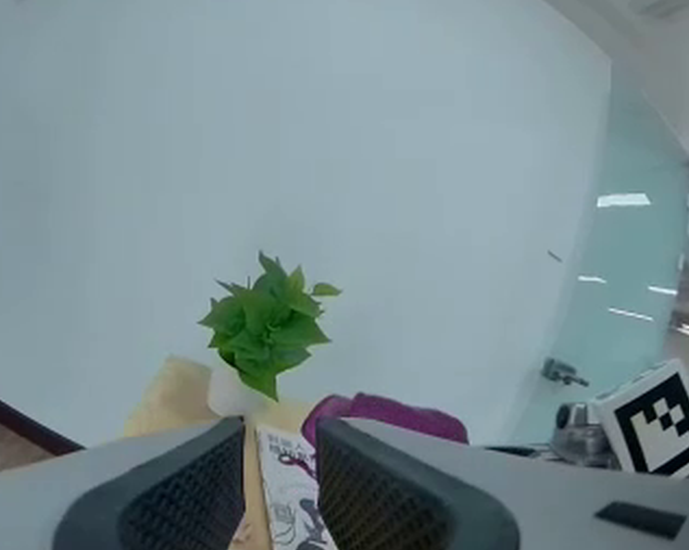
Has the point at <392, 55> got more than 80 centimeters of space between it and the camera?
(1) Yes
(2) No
1
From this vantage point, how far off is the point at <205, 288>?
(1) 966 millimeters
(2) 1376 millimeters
1
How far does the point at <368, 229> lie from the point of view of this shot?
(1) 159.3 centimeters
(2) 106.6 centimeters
2
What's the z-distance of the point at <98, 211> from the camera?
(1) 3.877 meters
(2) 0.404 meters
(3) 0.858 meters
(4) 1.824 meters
3
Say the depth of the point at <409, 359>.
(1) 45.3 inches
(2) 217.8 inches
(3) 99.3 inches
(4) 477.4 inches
1
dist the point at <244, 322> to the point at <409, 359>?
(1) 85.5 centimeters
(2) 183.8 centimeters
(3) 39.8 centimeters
1
